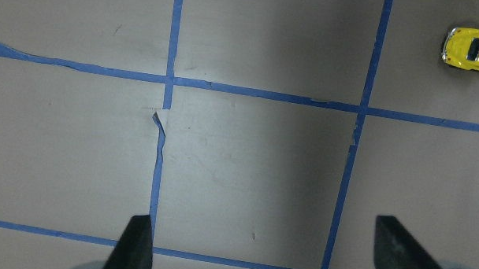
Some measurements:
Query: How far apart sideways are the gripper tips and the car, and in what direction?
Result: 10 in to the right
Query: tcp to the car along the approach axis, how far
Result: About 10 in
